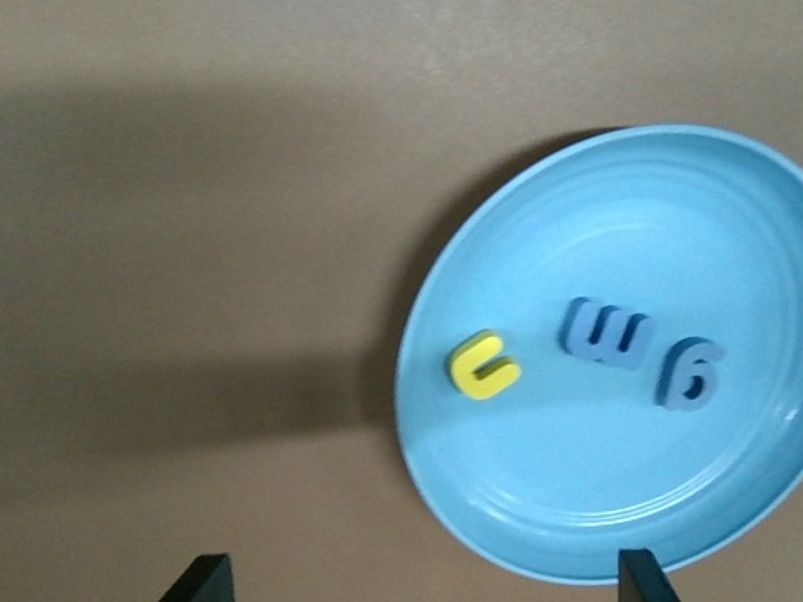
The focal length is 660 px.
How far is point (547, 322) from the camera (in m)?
0.26
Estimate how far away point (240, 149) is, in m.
0.22
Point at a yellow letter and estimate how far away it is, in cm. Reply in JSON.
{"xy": [481, 365], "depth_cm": 26.3}
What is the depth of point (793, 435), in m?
0.29
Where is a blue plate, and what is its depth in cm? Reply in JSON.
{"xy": [770, 473], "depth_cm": 29.6}
